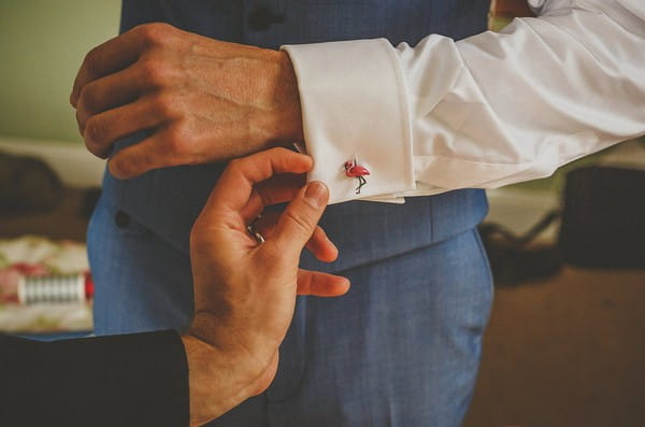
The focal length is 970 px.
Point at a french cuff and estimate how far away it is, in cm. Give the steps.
Pixel: (355, 116)
Edges: (333, 43), (378, 198)
Apparent size = sqrt((378 - 333)**2 + (198 - 43)**2) = 161 px
True size ~ 10.5 cm
Depth = focal length * true size / apparent size = 970 * 10.5 / 161 = 63.3 cm
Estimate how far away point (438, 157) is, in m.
0.65
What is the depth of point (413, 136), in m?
0.65
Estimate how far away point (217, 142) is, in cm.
62.0
